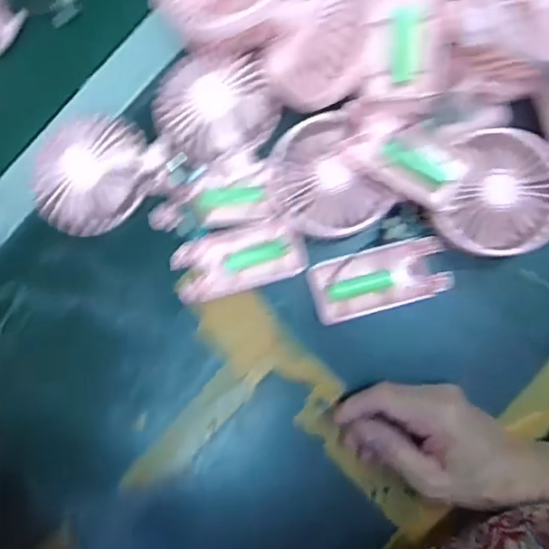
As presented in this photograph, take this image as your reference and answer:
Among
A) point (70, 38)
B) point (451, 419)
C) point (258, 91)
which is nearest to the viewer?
point (451, 419)

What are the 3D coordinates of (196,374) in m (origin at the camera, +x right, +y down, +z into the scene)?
(-0.061, 0.077, 0.434)

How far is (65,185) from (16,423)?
7.68 inches

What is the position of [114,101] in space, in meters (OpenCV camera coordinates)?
(-0.130, -0.140, 0.431)

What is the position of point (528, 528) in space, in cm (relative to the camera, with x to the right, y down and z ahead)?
(13.7, 13.6, 32.2)

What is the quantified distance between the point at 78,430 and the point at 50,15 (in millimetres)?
340

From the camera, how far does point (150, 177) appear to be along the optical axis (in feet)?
1.381

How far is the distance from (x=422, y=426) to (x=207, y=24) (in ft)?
0.990

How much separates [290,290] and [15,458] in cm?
25.3

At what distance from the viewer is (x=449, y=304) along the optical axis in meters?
0.427

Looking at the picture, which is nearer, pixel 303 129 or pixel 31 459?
pixel 303 129

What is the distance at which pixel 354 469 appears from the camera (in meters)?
0.424

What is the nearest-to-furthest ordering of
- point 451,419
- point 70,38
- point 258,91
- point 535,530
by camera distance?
point 535,530 → point 451,419 → point 258,91 → point 70,38

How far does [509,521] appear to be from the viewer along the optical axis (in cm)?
33.9

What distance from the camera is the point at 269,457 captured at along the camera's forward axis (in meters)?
0.429

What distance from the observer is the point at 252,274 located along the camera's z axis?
42.3 centimetres

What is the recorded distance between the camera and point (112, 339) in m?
0.439

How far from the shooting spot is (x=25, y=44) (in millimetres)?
441

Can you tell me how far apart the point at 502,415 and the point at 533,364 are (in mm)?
44

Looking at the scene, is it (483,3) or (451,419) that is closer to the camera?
(483,3)

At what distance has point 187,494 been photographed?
0.432 m

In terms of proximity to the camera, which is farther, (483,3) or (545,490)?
(545,490)

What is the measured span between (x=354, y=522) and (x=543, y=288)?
22.0 cm
